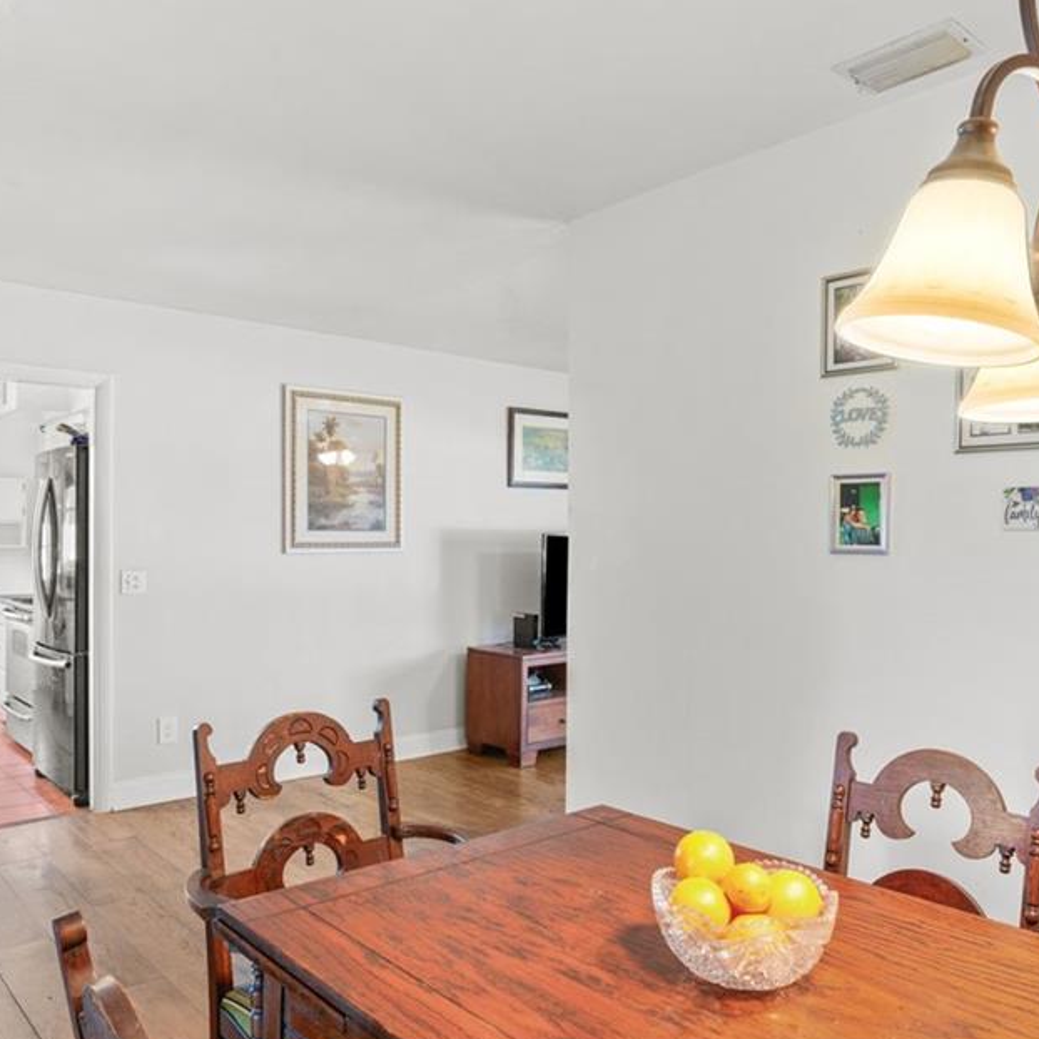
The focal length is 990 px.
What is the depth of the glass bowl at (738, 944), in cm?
123.1
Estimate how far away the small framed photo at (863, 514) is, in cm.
258.2
